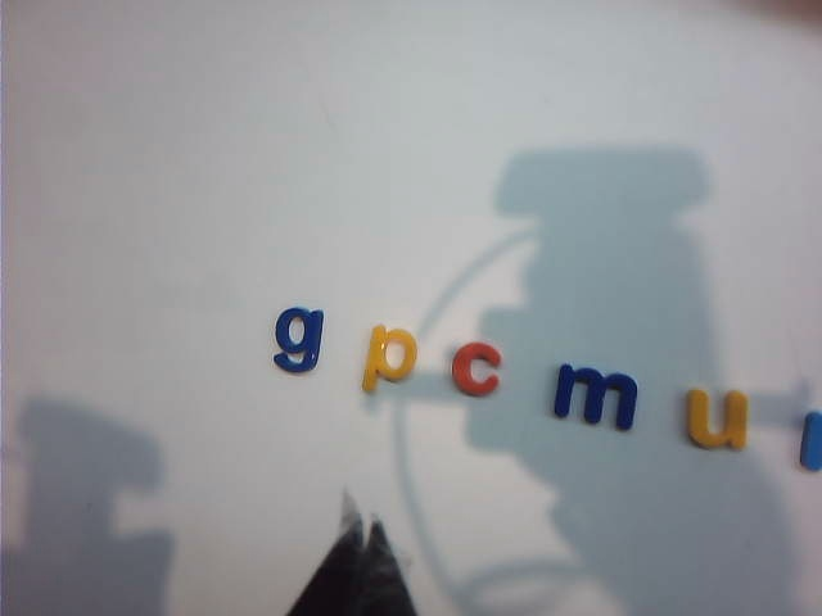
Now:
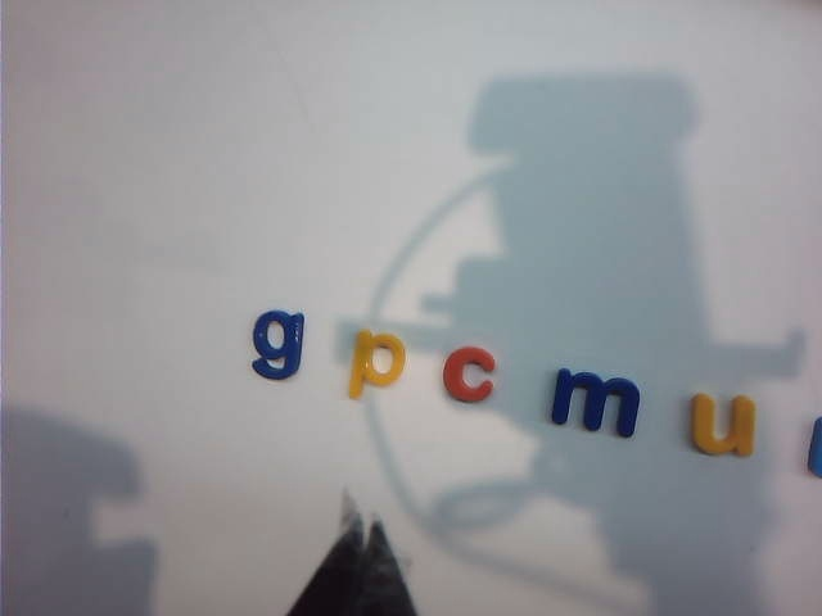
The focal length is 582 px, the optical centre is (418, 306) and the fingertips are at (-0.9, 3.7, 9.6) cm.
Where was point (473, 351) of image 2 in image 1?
[481, 347]
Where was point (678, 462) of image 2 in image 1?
[674, 455]
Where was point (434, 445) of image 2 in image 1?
[442, 437]
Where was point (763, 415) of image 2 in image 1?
[755, 409]
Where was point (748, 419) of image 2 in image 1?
[740, 413]
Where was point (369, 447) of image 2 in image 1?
[379, 438]
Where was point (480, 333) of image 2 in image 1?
[490, 333]
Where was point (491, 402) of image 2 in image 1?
[496, 395]
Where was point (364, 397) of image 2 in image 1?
[377, 390]
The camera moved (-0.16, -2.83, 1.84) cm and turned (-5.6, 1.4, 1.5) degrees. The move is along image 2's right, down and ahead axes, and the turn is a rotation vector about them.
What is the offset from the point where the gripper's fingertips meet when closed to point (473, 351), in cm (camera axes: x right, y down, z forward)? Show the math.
In image 1: (481, 347)
Lens distortion: small
Corrected for the turn = (481, 347) rotated by (5.6, -1.4, -1.5) degrees = (467, 289)
Shift in y = 289 - 351 = -62 px
Pixels from centre = 289 - 306 = -17 px
Depth = (focal length * move down - pixels from centre * move ahead) / shift = (582 * (-2.83) - (-17) * 1.84) / (-62) = (-1647.06 - (-31.28)) / (-62) = -1615.78 / (-62) = 26.1 cm
Right of the camera = (x - centre x) * depth / focal length = (473 - 418) * 26.1 / 582 = 2.5 cm
Down from the camera = (y - centre y) * depth / focal length = (351 - 306) * 26.1 / 582 = 2.0 cm
From the fingertips = (right, down, depth) - fingertips = (2.5, 2.0, 26.1) - (-0.9, 3.7, 9.6) = (3.4, -1.7, 16.5) cm
Between the fingers? no
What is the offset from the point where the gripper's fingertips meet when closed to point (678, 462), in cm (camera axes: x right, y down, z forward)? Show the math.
In image 1: (674, 455)
Lens distortion: small
Corrected for the turn = (674, 455) rotated by (5.6, -1.4, -1.5) degrees = (655, 388)
Shift in y = 388 - 462 = -74 px
Pixels from centre = 388 - 306 = 82 px
Depth = (focal length * move down - pixels from centre * move ahead) / shift = (582 * (-2.83) - 82 * 1.84) / (-74) = (-1647.06 - 150.88) / (-74) = -1797.94 / (-74) = 24.3 cm
Right of the camera = (x - centre x) * depth / focal length = (678 - 418) * 24.3 / 582 = 10.9 cm
Down from the camera = (y - centre y) * depth / focal length = (462 - 306) * 24.3 / 582 = 6.5 cm
From the fingertips = (right, down, depth) - fingertips = (10.9, 6.5, 24.3) - (-0.9, 3.7, 9.6) = (11.8, 2.8, 14.7) cm
Between the fingers? no
